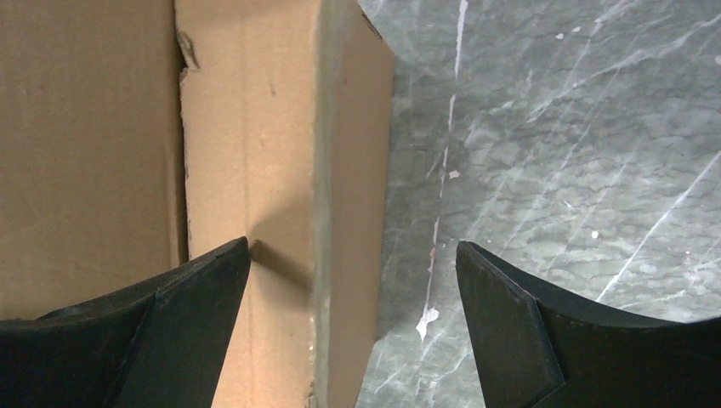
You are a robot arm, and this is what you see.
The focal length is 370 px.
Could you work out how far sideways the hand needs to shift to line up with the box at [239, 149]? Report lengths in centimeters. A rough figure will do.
4 centimeters to the left
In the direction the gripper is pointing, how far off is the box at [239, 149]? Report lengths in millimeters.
Approx. 26 millimeters
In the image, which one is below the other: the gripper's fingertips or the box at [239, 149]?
The gripper's fingertips
